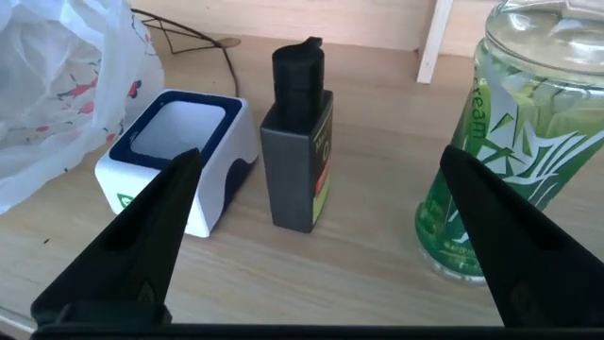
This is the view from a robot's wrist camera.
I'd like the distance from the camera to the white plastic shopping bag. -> roughly 458 millimetres
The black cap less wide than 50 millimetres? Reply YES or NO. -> YES
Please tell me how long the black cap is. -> roughly 46 millimetres
